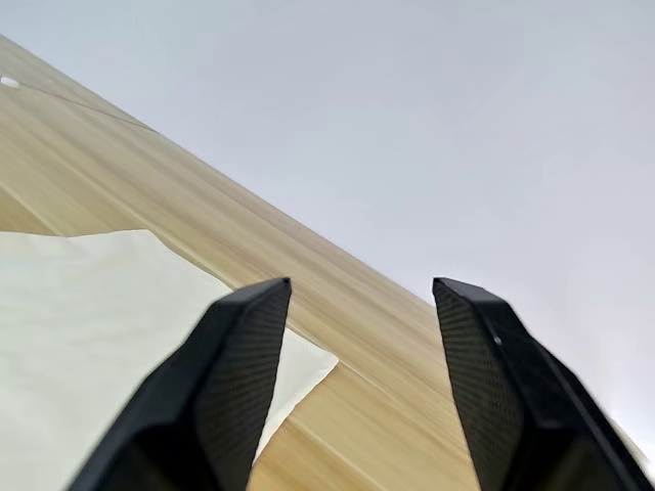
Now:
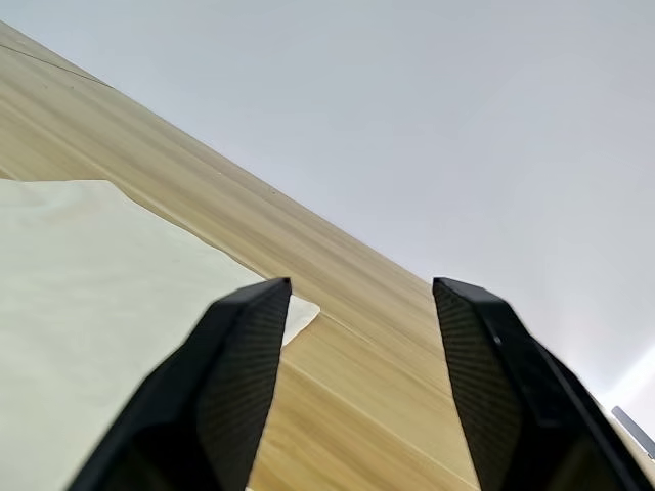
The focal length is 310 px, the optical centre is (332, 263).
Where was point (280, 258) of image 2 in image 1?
[302, 300]
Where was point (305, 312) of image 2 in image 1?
[322, 364]
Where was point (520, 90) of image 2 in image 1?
[552, 129]
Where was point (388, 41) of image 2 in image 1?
[414, 86]
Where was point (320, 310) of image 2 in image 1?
[339, 360]
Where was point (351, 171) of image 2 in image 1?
[376, 209]
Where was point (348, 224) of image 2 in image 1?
[373, 261]
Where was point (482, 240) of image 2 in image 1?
[515, 281]
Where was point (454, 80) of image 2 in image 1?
[482, 121]
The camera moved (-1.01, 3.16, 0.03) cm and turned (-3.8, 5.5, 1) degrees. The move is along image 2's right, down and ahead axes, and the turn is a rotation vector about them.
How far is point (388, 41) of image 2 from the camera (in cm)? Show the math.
Same point in image 1: (414, 86)
Lens distortion: small
Corrected for the turn = (414, 86) rotated by (3.8, -5.5, -1) degrees = (382, 60)
Disparity in y = 60 - 41 = 19 px
Pixels from centre = 60 - 263 = -203 px
Depth = (focal length * move down - pixels from centre * move ahead) / disparity = (310 * 3.16 - (-203) * 0.03) / 19 = (979.6 - (-6.09)) / 19 = 985.69 / 19 = 51.9 cm
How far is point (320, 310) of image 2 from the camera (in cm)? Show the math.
Same point in image 1: (339, 360)
Lens distortion: small
Corrected for the turn = (339, 360) rotated by (3.8, -5.5, -1) degrees = (311, 338)
Disparity in y = 338 - 310 = 28 px
Pixels from centre = 338 - 263 = 75 px
Depth = (focal length * move down - pixels from centre * move ahead) / disparity = (310 * 3.16 - 75 * 0.03) / 28 = (979.6 - 2.25) / 28 = 977.35 / 28 = 34.9 cm
